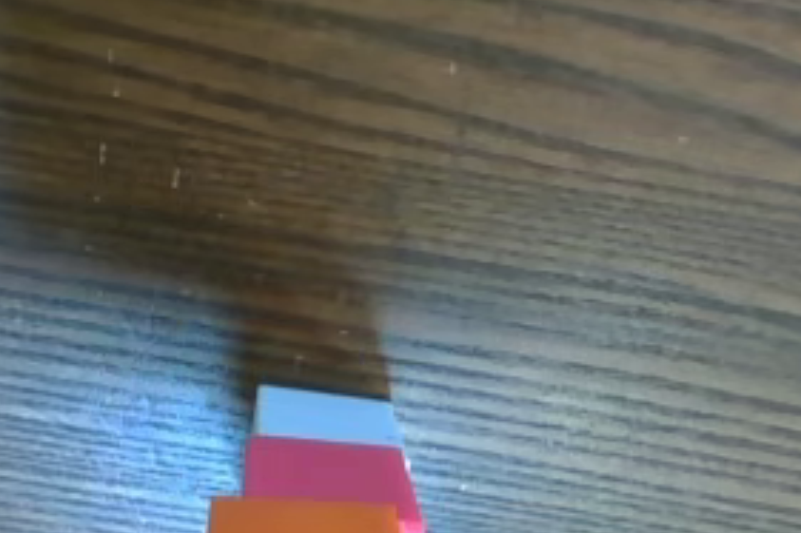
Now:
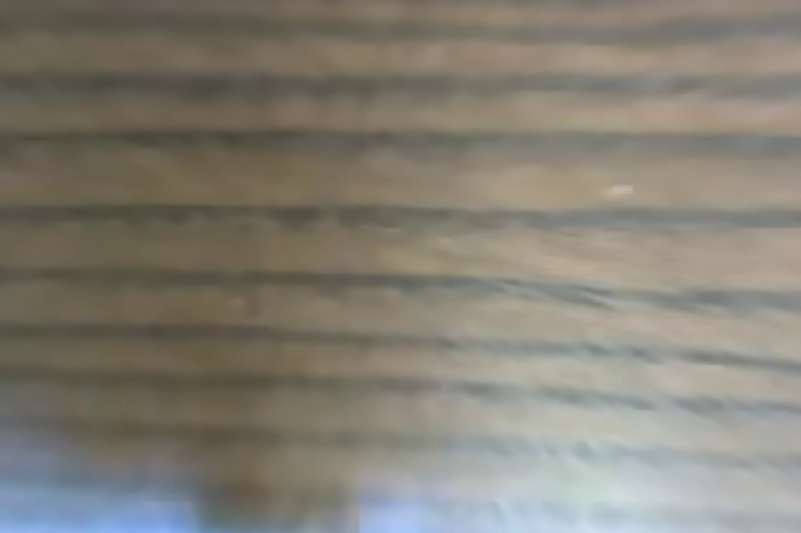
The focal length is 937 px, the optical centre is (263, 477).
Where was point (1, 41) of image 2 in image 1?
out of view
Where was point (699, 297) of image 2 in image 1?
out of view
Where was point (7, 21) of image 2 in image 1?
out of view
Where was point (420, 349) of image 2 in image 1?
out of view
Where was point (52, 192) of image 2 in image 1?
out of view
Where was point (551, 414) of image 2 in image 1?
out of view
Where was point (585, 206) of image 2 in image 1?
out of view
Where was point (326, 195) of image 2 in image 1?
out of view
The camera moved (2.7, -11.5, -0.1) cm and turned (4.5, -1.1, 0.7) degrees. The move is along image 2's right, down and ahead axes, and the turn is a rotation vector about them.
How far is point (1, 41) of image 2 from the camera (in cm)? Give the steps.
Same point in image 1: out of view, so can't triangulate
Depth by eye ≈ 11.9 cm
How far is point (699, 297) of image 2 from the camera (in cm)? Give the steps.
Same point in image 1: out of view, so can't triangulate
Depth by eye ≈ 12.9 cm
